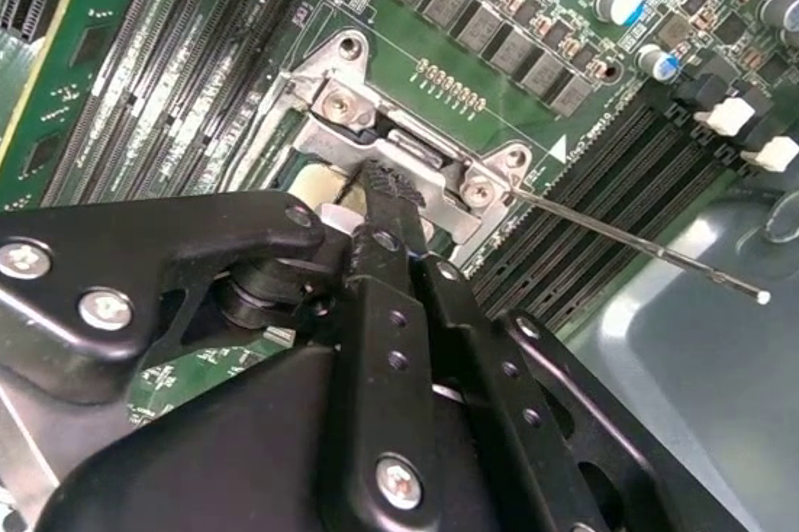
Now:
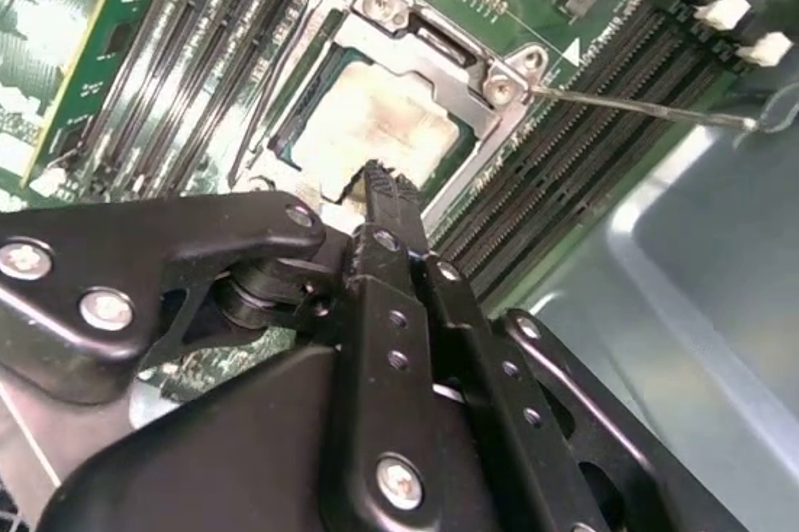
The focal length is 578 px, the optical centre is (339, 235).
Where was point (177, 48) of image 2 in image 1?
[116, 152]
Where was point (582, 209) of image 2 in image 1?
[571, 309]
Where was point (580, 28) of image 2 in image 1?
[567, 125]
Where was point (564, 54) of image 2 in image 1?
[550, 151]
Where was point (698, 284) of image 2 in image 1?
[699, 411]
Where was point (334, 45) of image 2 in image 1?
[293, 151]
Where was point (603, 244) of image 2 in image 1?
[594, 345]
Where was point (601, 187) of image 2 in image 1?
[591, 286]
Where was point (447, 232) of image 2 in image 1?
hidden
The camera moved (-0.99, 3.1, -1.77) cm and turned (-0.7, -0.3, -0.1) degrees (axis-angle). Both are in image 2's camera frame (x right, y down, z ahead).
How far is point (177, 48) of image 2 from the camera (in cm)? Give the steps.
Match in image 1: (116, 152)
Lens distortion: small
Corrected for the turn = (116, 152) rotated by (0.7, 0.3, 0.1) degrees = (119, 145)
Parallax in y = 145 - 48 = 97 px
Pixels from centre = 145 - 235 = -90 px
Depth = (focal length × move down - pixels from centre × move ahead) / parallax = (578 × 3.1 - (-90) × (-1.77)) / 97 = (1791.8 - 159.3) / 97 = 1632.5 / 97 = 16.8 cm
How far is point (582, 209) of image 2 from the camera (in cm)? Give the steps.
Match in image 1: (571, 309)
Lens distortion: small
Corrected for the turn = (571, 309) rotated by (0.7, 0.3, 0.1) degrees = (574, 302)
Parallax in y = 302 - 209 = 93 px
Pixels from centre = 302 - 235 = 67 px
Depth = (focal length × move down - pixels from centre × move ahead) / parallax = (578 × 3.1 - 67 × (-1.77)) / 93 = (1791.8 - (-118.59)) / 93 = 1910.39 / 93 = 20.5 cm
